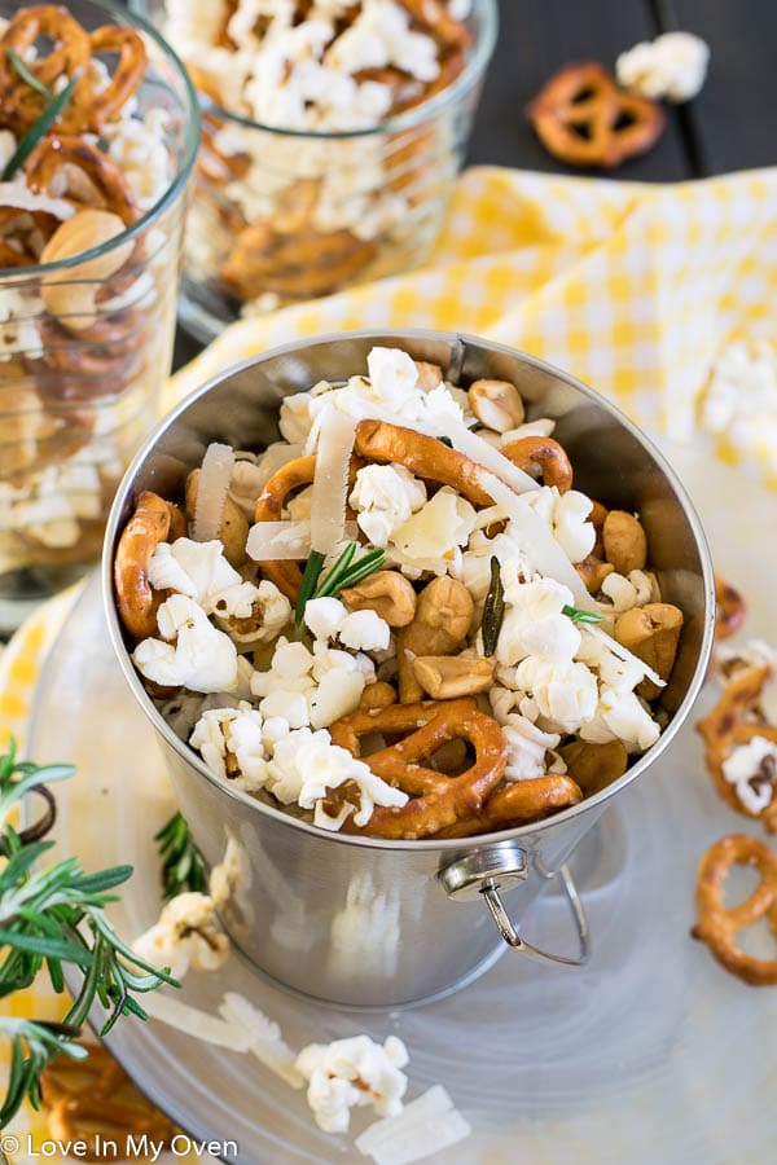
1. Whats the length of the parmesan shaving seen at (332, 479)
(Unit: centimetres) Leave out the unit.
3.2
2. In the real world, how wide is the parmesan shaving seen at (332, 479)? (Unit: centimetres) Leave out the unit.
0.8
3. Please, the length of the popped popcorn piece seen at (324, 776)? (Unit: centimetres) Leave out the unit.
2.8
